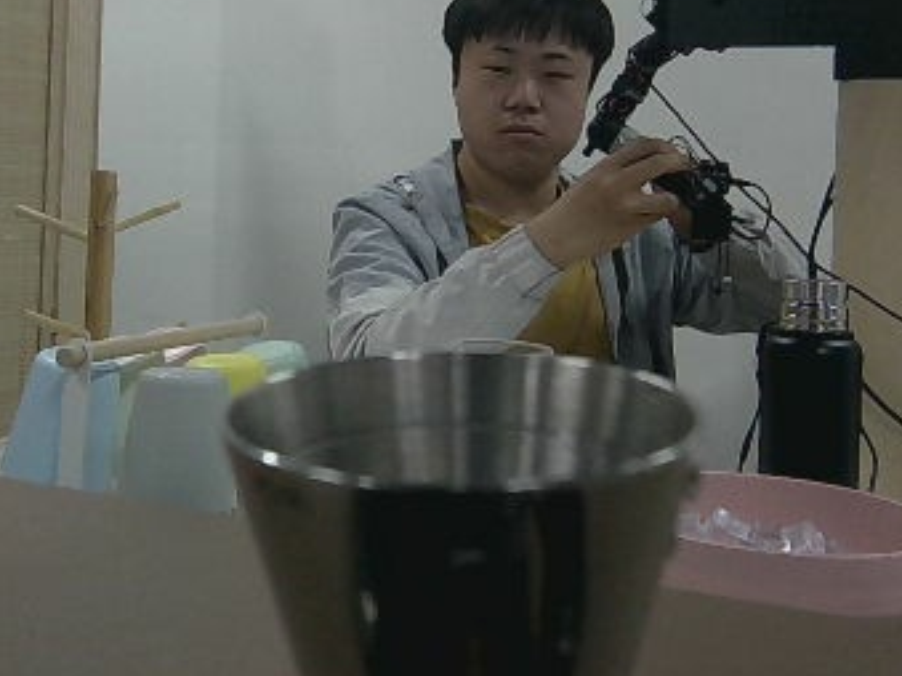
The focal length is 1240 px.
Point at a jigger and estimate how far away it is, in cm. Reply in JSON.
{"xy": [461, 517], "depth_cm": 14.2}
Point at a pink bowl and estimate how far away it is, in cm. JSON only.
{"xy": [876, 570], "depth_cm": 64.9}
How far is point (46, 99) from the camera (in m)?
2.015
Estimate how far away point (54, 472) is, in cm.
78.2
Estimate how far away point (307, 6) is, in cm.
274.9
